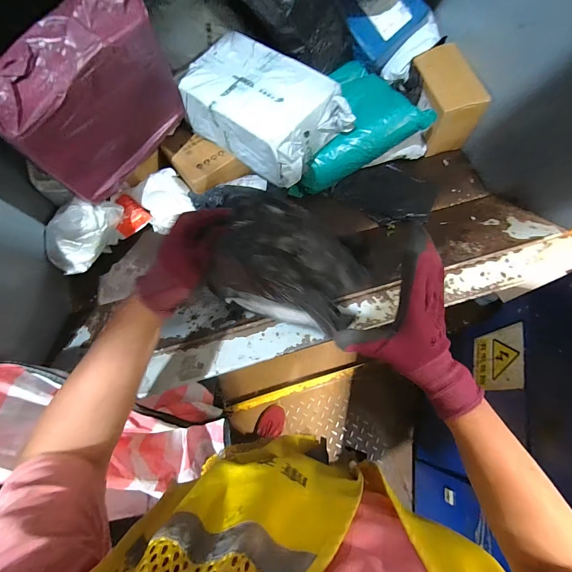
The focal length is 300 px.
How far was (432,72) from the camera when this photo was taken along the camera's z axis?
665mm

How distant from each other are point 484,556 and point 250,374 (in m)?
1.091

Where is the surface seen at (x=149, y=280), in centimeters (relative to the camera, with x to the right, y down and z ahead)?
(-12.9, -0.5, 28.6)

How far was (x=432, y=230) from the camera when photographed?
0.631m

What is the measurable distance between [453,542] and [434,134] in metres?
0.749

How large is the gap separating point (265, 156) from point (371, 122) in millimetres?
237

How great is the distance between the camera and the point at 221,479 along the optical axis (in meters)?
0.257

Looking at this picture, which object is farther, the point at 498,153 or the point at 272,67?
the point at 498,153

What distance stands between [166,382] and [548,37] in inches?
34.72

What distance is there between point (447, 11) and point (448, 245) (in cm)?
55.0

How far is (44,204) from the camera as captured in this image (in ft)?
2.289

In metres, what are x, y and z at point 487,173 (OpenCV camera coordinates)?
(0.470, -0.263, 0.699)

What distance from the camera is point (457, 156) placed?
2.443ft

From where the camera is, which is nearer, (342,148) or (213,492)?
(213,492)

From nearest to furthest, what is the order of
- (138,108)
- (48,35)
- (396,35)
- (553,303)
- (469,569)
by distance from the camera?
(469,569) < (48,35) < (138,108) < (553,303) < (396,35)

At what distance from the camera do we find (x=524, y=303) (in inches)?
26.71

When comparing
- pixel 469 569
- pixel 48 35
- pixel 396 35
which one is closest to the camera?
pixel 469 569

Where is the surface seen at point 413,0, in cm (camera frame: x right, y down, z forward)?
(27.5, -61.7, 65.0)

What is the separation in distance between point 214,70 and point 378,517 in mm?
737

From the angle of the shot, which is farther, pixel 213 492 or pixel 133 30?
pixel 133 30

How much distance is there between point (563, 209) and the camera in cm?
55.3

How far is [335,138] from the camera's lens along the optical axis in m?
0.635

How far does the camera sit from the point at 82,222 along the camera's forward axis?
0.580 meters
